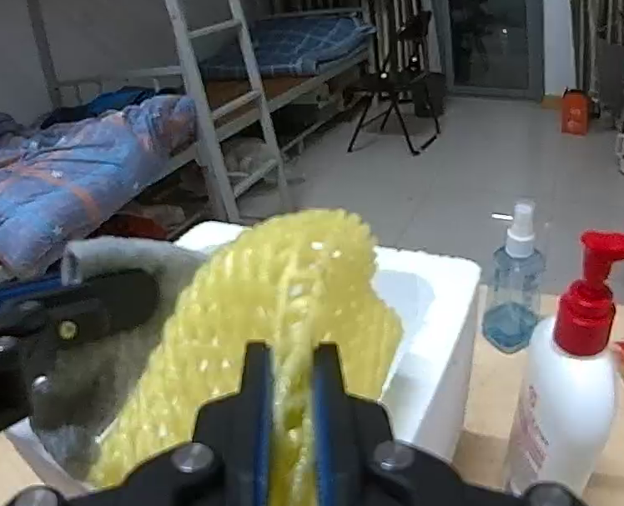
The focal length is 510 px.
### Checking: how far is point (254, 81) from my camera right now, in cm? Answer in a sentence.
The camera sees point (254, 81) at a depth of 195.8 centimetres.

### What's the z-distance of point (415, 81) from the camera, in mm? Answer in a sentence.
Point (415, 81) is at a depth of 2805 millimetres.

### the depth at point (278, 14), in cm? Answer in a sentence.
From where the picture was taken, point (278, 14) is about 367.8 centimetres away.

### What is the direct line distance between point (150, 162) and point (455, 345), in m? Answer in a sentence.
Going straight from point (150, 162) to point (455, 345) covers 1.477 metres.

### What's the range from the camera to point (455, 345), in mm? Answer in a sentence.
In this image, the depth of point (455, 345) is roughly 199 millimetres.

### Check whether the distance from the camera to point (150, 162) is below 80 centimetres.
No.

